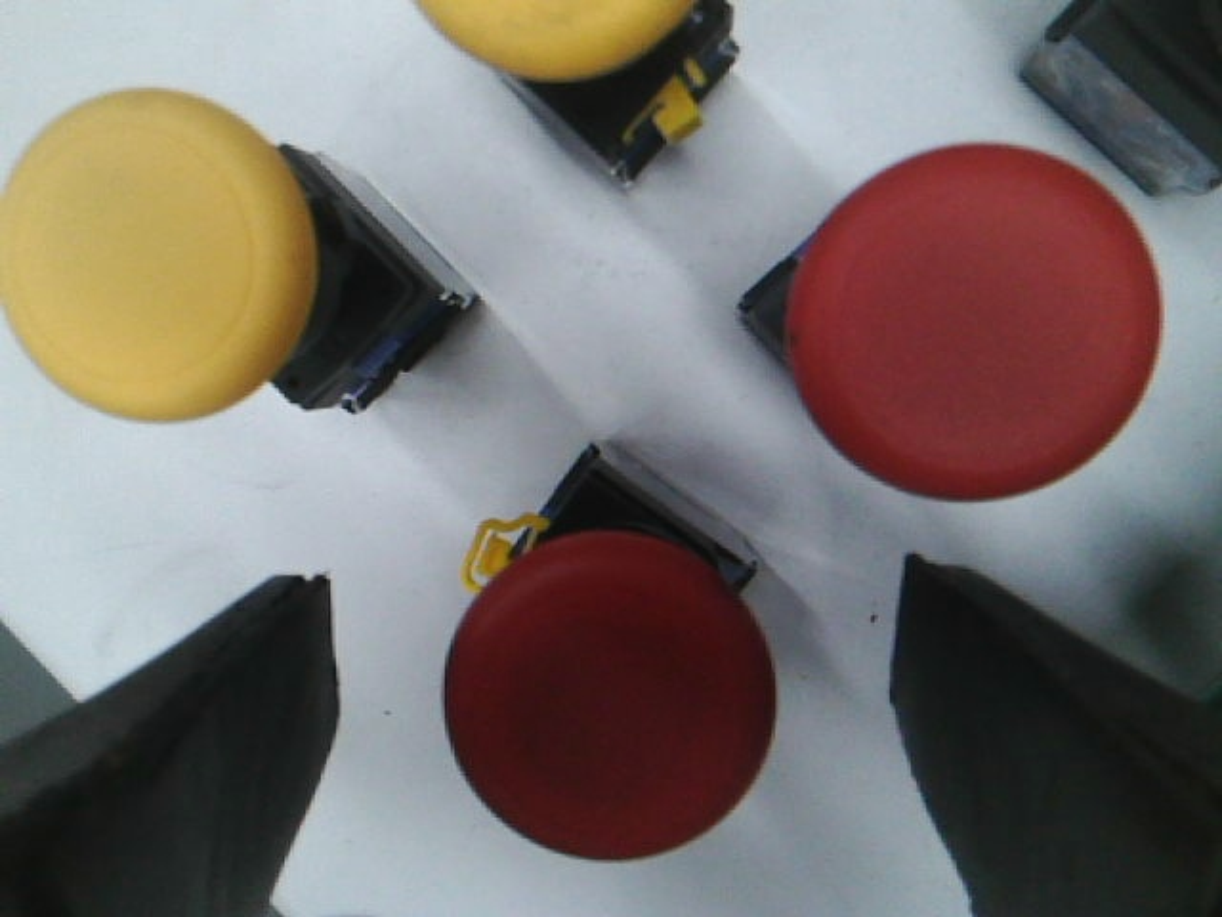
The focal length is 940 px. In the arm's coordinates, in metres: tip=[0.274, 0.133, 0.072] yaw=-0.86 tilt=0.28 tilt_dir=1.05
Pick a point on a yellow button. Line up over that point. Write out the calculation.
Yellow button: at (159, 256)
Spot straight below the gripper: (609, 687)
Gap right in the picture ~ -0.052 m
Gap up in the picture ~ 0.050 m
Picture right, in the arm's axes = (cos(yaw), sin(yaw)) = (cos(-0.86), sin(-0.86)) = (0.652, -0.758)
Picture up, in the arm's axes = (-sin(yaw), cos(yaw)) = (0.758, 0.652)
Move = gap right * picture right + gap up * picture up = -0.052 * (0.652, -0.758) + 0.050 * (0.758, 0.652) = (0.004, 0.072) m
New position = tip + move = (0.274, 0.133) + (0.004, 0.072) = (0.278, 0.205) m
Distance to move = sqrt(0.004**2 + 0.072**2) = 0.072 m
Lined up already (within 0.02 m)? 0.072 >= 0.02, so no
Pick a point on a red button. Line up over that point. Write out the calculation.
Red button: at (974, 329)
Spot straight below the gripper: (609, 687)
Gap right in the picture ~ 0.038 m
Gap up in the picture ~ 0.046 m
Picture right, in the arm's axes = (cos(yaw), sin(yaw)) = (cos(-0.86), sin(-0.86)) = (0.652, -0.758)
Picture up, in the arm's axes = (-sin(yaw), cos(yaw)) = (0.758, 0.652)
Move = gap right * picture right + gap up * picture up = 0.038 * (0.652, -0.758) + 0.046 * (0.758, 0.652) = (0.060, 0.001) m
New position = tip + move = (0.274, 0.133) + (0.060, 0.001) = (0.334, 0.134) m
Distance to move = sqrt(0.060**2 + 0.001**2) = 0.060 m
Lined up already (within 0.02 m)? 0.060 >= 0.02, so no
